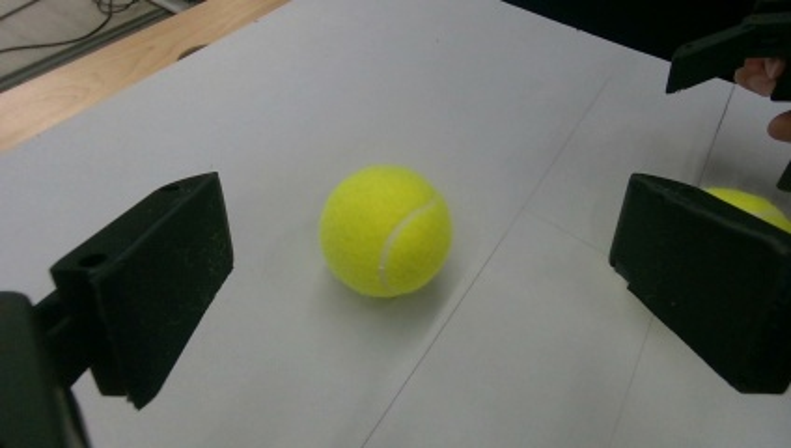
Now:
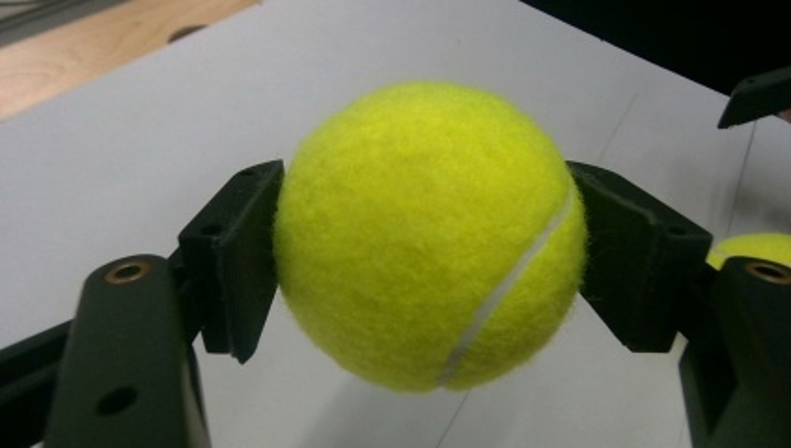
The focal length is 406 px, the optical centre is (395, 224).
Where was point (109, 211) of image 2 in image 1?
[123, 203]
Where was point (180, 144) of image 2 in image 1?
[183, 145]
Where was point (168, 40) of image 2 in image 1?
[178, 58]
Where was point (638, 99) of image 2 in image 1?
[613, 82]
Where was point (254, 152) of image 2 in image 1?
[247, 148]
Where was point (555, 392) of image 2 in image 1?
[511, 344]
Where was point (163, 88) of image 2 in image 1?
[170, 99]
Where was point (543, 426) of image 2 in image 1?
[499, 372]
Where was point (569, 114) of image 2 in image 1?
[542, 100]
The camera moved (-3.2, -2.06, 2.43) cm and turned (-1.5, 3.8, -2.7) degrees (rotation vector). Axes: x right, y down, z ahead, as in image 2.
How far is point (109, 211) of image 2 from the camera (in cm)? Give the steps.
Match in image 1: (123, 203)
Lens distortion: small
Without the rotation = (123, 203) rotated by (1.5, -3.8, 2.7) degrees = (83, 177)
Parallax in y = 177 - 211 = -34 px
Pixels from centre = 177 - 224 = -47 px
Depth = (focal length * move down - pixels from centre * move ahead) / parallax = (406 * (-2.06) - (-47) * 2.43) / (-34) = (-836.36 - (-114.21)) / (-34) = -722.15 / (-34) = 21.2 cm
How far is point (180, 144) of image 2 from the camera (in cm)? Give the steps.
Match in image 1: (183, 145)
Lens distortion: small
Without the rotation = (183, 145) rotated by (1.5, -3.8, 2.7) degrees = (151, 120)
Parallax in x = 151 - 180 = -29 px
Pixels from centre = 151 - 395 = -244 px
Depth = (focal length * move right - pixels from centre * move ahead) / parallax = (406 * (-3.2) - (-244) * 2.43) / (-29) = (-1299.2 - (-592.92)) / (-29) = -706.28 / (-29) = 24.4 cm
